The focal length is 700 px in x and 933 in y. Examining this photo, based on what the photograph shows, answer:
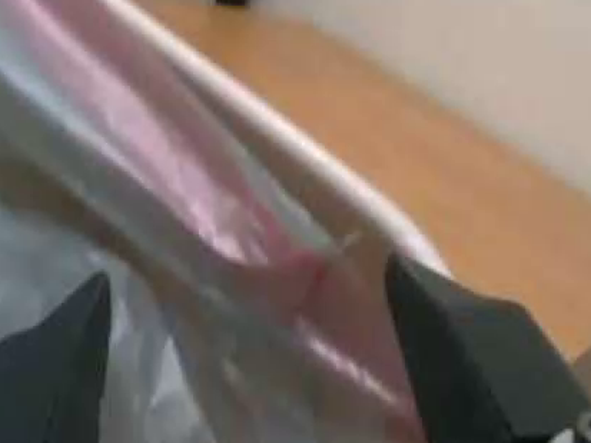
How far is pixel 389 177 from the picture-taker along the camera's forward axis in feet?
1.40

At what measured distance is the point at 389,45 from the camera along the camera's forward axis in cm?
70.5

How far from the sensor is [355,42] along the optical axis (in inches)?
28.59

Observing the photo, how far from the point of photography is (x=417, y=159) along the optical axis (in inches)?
19.12

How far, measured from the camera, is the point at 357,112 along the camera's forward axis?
1.718 feet

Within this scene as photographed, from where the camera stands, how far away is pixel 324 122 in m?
0.47

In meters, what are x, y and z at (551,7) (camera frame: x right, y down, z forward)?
(0.210, -0.134, 0.616)

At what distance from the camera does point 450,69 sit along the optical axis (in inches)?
26.38

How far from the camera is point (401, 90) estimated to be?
25.64 inches

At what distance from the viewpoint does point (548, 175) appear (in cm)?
60.2
